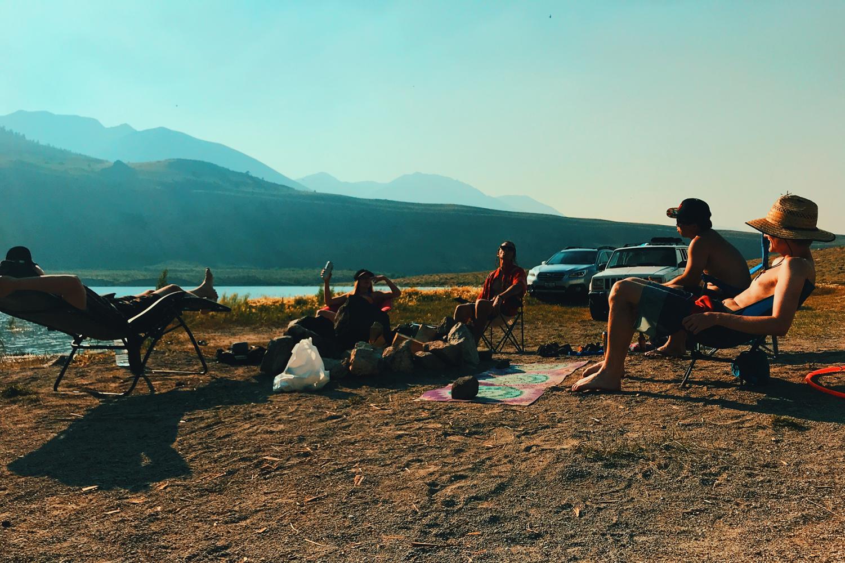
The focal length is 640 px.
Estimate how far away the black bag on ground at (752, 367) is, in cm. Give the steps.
Edge pixels: (730, 367), (769, 367)
Physical span ≈ 28.4 cm
Span in pixels = 769 - 730 = 39 px
Depth = focal length * physical span / span in pixels = 640 * 28.4 / 39 = 466.1 cm
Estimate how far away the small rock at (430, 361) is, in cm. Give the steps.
Edge pixels: (413, 361), (446, 365)
Physical span ≈ 31.6 cm
Span in pixels = sqrt((446 - 413)^2 + (365 - 361)^2) = 33 px
Depth = focal length * physical span / span in pixels = 640 * 31.6 / 33 = 612.8 cm
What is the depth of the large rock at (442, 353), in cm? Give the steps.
Edge pixels: (423, 346), (461, 358)
Physical span ≈ 39.2 cm
Span in pixels = sqrt((461 - 423)^2 + (358 - 346)^2) = 40 px
Depth = focal length * physical span / span in pixels = 640 * 39.2 / 40 = 627.2 cm
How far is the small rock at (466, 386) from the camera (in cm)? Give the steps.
Edge pixels: (451, 388), (478, 388)
Physical span ≈ 21.1 cm
Span in pixels = 478 - 451 = 27 px
Depth = focal length * physical span / span in pixels = 640 * 21.1 / 27 = 500.1 cm
